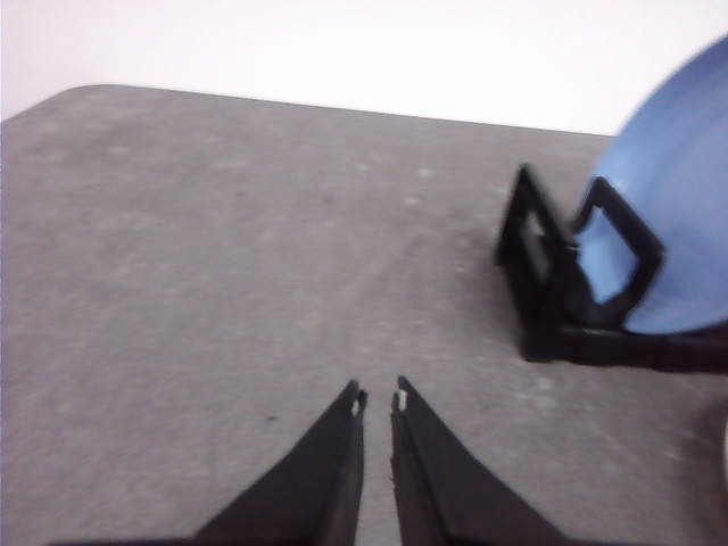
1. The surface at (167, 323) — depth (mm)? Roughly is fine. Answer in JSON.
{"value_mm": 307}
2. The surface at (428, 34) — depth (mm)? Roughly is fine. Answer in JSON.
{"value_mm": 652}
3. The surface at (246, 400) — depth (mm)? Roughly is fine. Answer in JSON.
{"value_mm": 263}
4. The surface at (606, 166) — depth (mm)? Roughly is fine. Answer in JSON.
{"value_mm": 396}
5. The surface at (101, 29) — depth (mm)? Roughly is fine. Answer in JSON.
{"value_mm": 660}
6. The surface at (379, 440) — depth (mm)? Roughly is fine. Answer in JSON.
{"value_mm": 250}
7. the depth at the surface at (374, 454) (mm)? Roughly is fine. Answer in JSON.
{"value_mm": 244}
